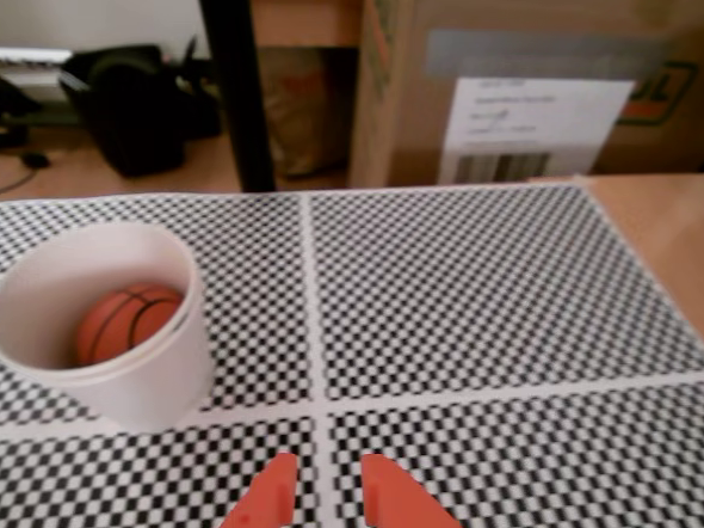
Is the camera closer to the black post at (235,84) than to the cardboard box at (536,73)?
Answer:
Yep.
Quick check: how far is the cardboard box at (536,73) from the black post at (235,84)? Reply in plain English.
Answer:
Just about 34.4 cm.
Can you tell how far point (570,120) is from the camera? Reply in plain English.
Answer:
Maybe 52.9 cm.
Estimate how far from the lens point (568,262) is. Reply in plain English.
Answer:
It's 34.0 cm away.
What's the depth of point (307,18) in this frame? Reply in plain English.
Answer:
Depth: 77.9 cm.
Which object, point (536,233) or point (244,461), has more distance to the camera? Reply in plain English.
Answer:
That would be point (536,233).
